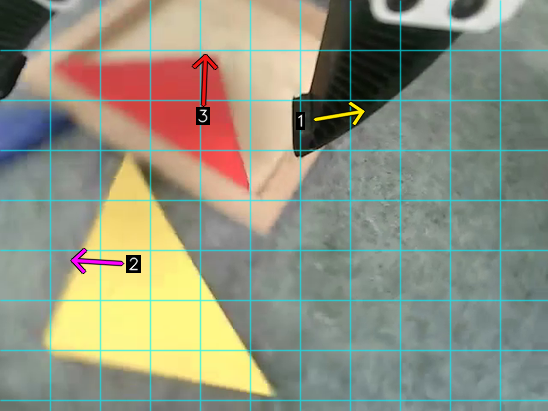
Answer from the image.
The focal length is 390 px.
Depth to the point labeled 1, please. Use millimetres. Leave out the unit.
100

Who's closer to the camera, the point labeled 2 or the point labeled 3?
point labeled 2

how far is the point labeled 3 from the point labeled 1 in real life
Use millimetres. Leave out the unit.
114

